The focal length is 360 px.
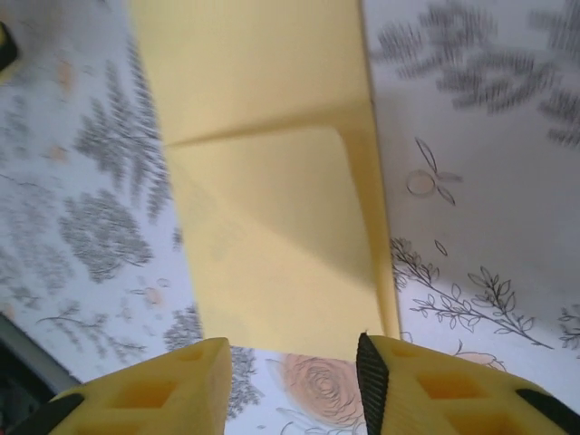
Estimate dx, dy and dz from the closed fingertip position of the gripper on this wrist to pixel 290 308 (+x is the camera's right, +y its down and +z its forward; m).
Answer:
(-0.002, 0.002, 0.052)

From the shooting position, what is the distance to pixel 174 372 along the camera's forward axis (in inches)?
2.77

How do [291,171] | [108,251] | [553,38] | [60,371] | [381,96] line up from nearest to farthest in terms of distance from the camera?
[553,38]
[381,96]
[291,171]
[108,251]
[60,371]

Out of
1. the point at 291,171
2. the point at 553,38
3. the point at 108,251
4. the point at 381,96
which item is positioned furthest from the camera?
the point at 108,251

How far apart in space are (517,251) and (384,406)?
0.063m

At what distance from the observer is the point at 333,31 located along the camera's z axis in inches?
4.45

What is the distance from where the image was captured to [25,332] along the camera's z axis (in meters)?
0.262

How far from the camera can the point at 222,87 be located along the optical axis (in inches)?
5.38

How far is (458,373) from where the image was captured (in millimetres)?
70

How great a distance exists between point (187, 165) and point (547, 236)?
133 mm

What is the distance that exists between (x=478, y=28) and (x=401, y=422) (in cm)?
9.9

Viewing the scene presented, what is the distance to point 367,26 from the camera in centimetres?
10.8

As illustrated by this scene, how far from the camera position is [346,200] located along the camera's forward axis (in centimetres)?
12.4

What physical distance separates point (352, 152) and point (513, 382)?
3.07 inches

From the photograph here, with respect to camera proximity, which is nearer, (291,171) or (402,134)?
(402,134)

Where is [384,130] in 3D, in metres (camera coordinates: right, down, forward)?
(0.029, -0.027, 0.113)

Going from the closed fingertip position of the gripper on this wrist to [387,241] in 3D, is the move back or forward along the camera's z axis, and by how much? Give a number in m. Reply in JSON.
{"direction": "forward", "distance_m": 0.027}

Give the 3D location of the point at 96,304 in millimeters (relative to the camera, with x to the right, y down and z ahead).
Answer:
(-117, 53, 210)

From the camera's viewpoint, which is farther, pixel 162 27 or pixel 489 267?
pixel 162 27

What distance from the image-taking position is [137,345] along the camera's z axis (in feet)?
0.656

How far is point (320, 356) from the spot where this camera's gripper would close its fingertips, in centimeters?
5.5

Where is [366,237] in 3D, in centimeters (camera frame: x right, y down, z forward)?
(2.6, 0.7, 12.3)

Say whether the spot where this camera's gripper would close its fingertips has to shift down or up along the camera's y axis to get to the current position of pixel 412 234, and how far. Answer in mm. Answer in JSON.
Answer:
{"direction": "up", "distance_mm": 30}

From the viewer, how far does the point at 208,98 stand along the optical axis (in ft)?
0.461

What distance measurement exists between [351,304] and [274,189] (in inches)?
2.04

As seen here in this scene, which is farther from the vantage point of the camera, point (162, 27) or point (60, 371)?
point (60, 371)

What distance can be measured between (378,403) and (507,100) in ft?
0.280
